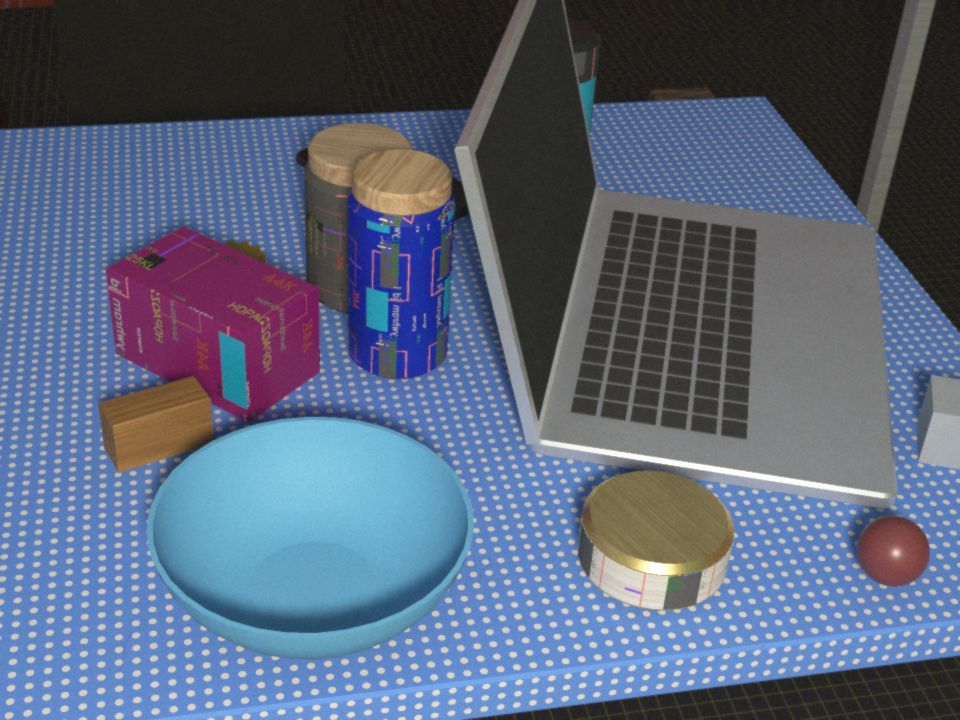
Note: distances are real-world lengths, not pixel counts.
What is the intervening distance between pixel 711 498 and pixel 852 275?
32.0cm

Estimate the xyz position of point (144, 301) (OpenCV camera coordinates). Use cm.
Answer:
(-21.1, -3.7, 89.5)

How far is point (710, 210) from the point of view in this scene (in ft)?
3.673

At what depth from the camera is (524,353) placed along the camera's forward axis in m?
0.853

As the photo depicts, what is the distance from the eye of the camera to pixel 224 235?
1.073 meters

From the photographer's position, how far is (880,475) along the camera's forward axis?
86.5 centimetres

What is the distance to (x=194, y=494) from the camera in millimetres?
782

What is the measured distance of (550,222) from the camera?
0.951m

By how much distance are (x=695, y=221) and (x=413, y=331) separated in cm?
29.8

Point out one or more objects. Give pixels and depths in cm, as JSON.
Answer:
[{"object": "box", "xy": [215, 321], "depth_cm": 86.2}, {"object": "can", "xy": [655, 540], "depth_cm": 77.4}]

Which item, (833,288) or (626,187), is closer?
(833,288)

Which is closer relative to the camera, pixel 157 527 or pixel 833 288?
pixel 157 527

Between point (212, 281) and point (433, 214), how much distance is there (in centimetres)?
14.8

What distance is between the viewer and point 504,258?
32.42 inches

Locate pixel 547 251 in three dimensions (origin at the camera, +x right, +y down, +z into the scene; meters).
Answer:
(0.044, -0.071, 0.936)

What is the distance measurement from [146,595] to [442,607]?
16.0 centimetres

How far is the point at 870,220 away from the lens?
270.4cm

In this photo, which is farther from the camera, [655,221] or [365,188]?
[655,221]
